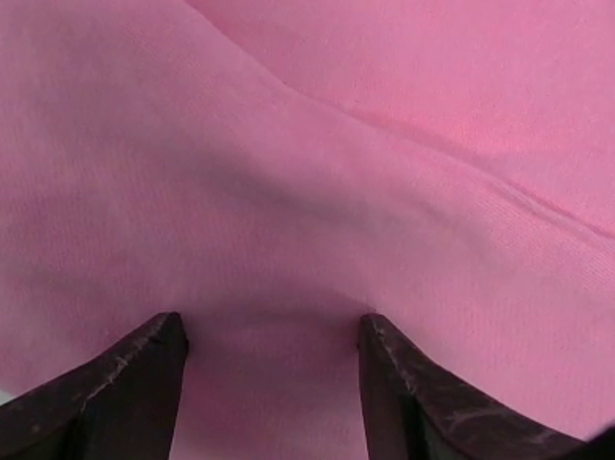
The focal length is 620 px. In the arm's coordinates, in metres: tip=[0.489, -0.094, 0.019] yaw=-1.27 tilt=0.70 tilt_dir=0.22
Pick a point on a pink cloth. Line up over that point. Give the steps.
Pink cloth: at (494, 109)
Going straight down, the gripper lands at: (267, 325)
Offset right in the picture ≈ 0.052 m
Offset up in the picture ≈ 0.052 m
Picture right, in the arm's axes = (cos(yaw), sin(yaw)) = (cos(-1.27), sin(-1.27)) = (0.296, -0.955)
Picture up, in the arm's axes = (-sin(yaw), cos(yaw)) = (0.955, 0.296)
Move = offset right × picture right + offset up × picture up = 0.052 × (0.296, -0.955) + 0.052 × (0.955, 0.296) = (0.065, -0.034) m
New position = tip + move = (0.489, -0.094) + (0.065, -0.034) = (0.554, -0.128) m
Length of the move = √(0.065² + (-0.034)²) = 0.073 m
Already lined up (within 0.02 m)? 0.073 ≥ 0.02, so no
